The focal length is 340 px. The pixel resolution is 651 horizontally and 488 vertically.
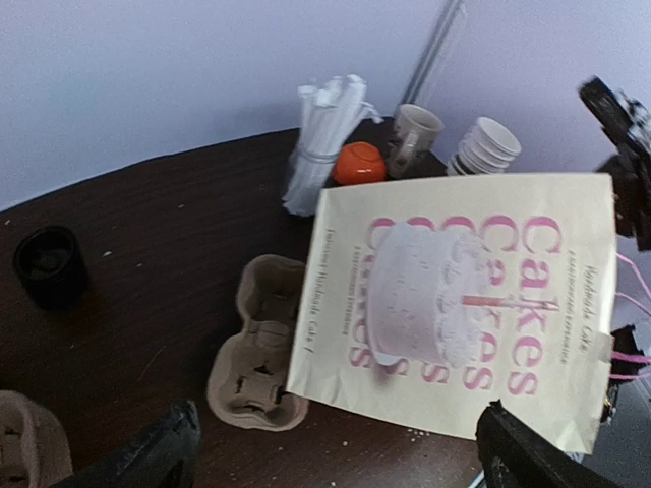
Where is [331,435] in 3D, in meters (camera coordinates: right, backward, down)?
(-0.005, -0.356, 0.209)

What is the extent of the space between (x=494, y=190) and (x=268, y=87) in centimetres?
51.5

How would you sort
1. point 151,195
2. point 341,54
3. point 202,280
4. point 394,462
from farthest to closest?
1. point 341,54
2. point 151,195
3. point 202,280
4. point 394,462

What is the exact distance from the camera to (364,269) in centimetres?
27.9

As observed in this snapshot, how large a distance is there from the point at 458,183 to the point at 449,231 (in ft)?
0.126

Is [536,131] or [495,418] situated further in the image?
[536,131]

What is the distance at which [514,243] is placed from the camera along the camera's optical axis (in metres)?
0.224

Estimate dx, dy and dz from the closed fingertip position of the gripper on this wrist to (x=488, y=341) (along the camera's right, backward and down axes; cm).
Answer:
(10.9, -12.9, 1.0)

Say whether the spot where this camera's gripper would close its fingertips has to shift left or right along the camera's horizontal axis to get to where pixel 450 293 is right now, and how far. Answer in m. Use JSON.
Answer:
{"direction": "right", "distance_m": 0.082}

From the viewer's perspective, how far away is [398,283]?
0.256 m

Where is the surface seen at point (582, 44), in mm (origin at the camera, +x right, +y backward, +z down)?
(498, -475, -423)

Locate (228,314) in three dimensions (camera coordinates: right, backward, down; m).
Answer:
(-0.135, -0.413, 0.077)

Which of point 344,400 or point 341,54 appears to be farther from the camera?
point 341,54

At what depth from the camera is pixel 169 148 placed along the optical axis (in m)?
0.555

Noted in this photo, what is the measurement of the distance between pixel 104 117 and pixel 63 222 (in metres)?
0.176

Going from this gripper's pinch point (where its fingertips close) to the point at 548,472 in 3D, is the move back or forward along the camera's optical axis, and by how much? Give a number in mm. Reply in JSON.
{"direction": "back", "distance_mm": 40}

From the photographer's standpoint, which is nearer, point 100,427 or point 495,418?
point 495,418

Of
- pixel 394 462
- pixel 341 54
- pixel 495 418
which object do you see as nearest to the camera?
pixel 495 418

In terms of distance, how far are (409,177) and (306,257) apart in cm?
32.5

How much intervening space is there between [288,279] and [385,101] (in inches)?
24.07

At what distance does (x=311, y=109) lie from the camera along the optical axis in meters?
0.400

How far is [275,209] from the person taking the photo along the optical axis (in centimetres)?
54.4

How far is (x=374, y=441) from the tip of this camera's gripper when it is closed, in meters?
0.323

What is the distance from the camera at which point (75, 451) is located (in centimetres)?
25.1

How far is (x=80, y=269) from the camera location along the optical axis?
1.126 ft

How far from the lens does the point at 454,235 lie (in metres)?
0.244

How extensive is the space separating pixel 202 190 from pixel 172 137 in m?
0.130
